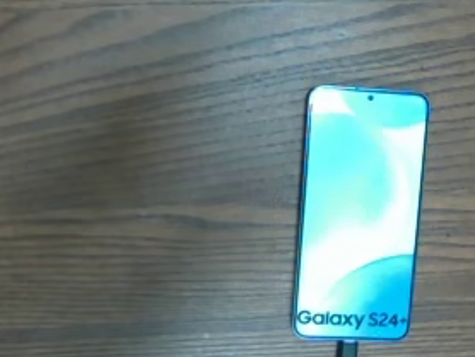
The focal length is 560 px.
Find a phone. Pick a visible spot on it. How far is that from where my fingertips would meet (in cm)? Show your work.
Where the fingertips would meet: pixel (241, 351), depth ≈ 9.5 cm
Phone: pixel (366, 122), depth ≈ 33.9 cm
Forward = object depth − fingertip depth = 33.9 − 9.5 = 24.4 cm
Right of the fingertips ≈ 7.4 cm
Down from the fingertips ≈ -5.4 cm
Total distance = √(forward² + right² + down²) = √(24.4² + 7.4² + (-5.4)²) = 26.1 cm
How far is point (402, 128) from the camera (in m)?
0.341
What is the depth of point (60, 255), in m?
0.340
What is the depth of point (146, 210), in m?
0.342
